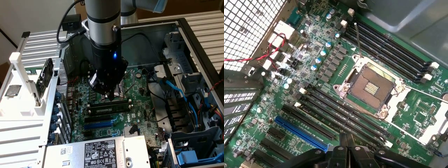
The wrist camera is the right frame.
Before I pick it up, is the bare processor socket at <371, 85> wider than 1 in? Yep.
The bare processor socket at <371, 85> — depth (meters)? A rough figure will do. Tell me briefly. The z-distance from the camera to the bare processor socket at <371, 85> is 0.22 m.
